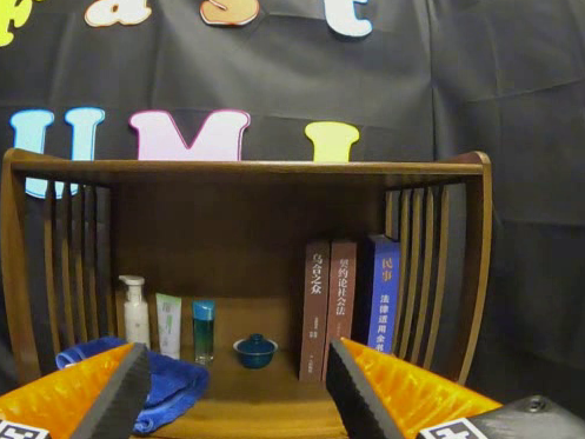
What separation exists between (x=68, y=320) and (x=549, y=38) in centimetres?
133.7

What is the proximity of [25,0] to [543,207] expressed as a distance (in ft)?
5.947

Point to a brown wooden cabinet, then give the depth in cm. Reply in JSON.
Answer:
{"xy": [243, 219], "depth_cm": 71.4}

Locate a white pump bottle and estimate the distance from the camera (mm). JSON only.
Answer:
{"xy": [134, 313], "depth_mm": 600}

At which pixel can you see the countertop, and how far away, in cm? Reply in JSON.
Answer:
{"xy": [251, 416], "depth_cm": 46.6}

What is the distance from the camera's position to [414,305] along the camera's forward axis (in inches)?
23.13

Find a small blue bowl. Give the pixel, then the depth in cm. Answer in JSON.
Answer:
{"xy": [256, 351], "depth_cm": 61.5}

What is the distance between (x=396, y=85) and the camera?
1.159 metres

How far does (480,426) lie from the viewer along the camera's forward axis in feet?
0.240

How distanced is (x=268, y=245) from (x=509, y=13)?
3.626 feet

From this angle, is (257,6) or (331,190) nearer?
(331,190)

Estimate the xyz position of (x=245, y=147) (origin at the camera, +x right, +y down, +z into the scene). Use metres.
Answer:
(-0.131, -0.231, 1.062)

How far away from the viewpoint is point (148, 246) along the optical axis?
70.4cm

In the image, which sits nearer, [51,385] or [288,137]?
[51,385]

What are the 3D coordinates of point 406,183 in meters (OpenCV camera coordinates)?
(0.160, -0.055, 0.520)

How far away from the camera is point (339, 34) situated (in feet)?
3.762

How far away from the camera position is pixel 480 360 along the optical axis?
3.020 feet

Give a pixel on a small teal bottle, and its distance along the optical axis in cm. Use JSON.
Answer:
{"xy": [205, 330], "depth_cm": 62.0}

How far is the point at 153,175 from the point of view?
41.7cm

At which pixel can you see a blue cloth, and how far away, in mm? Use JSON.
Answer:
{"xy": [167, 385], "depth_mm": 446}

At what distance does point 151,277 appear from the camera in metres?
0.706

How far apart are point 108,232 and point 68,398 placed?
2.100 feet

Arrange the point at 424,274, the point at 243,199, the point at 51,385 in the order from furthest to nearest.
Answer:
the point at 243,199 > the point at 424,274 > the point at 51,385
